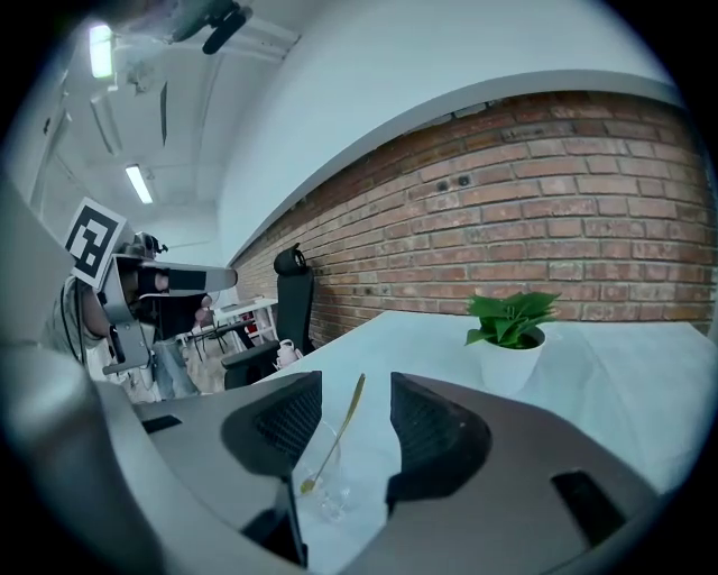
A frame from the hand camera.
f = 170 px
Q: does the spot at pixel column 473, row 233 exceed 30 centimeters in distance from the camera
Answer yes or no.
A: yes
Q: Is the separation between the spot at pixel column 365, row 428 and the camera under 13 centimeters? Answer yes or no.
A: no
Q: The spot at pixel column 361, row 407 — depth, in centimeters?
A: 25.4 centimeters
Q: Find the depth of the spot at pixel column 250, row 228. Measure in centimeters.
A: 135.6 centimeters
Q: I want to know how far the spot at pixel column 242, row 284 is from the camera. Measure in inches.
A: 102.5 inches
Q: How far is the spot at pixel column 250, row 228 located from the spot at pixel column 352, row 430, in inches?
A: 66.4 inches
